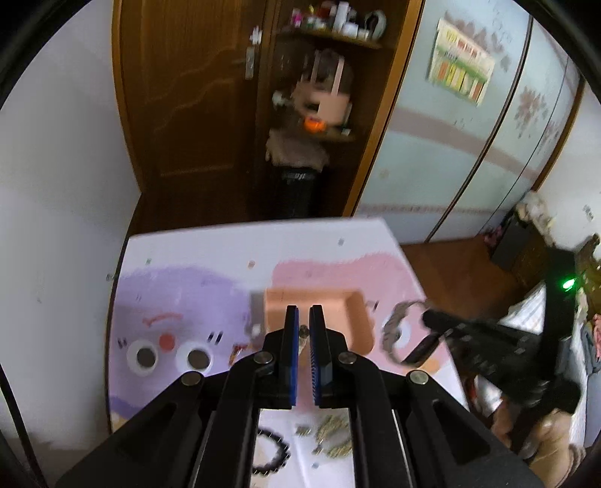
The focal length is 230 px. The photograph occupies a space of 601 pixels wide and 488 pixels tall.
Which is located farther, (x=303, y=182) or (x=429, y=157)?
(x=303, y=182)

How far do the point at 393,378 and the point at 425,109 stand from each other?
1.040 m

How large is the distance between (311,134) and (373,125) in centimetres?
24.9

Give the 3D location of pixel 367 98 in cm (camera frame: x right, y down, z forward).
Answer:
(26.9, -61.4, 72.7)

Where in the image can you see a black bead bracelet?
[272, 452]

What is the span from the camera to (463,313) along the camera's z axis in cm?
124.2

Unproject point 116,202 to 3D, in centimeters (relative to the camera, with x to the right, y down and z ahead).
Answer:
(-106.5, -30.5, 101.4)

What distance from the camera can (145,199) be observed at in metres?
1.403

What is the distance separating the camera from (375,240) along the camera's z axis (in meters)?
0.559

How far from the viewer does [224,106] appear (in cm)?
110.9

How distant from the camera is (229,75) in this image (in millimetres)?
960

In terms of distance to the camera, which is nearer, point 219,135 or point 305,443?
point 305,443

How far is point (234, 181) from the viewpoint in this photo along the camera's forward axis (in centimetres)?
157.0

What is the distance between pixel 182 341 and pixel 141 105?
138.2 cm

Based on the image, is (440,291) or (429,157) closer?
(429,157)

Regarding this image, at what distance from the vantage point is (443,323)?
0.609 feet

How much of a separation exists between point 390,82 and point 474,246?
71.24 inches

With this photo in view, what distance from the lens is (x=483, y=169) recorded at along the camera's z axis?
1.043 meters
